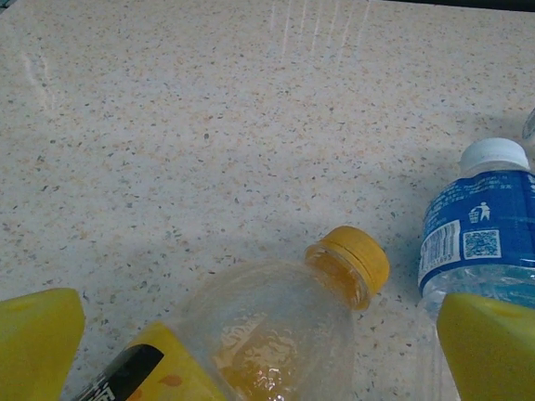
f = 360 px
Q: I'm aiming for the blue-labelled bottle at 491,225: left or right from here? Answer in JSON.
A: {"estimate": "right"}
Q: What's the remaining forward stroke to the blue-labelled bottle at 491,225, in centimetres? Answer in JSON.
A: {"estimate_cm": 4.4}
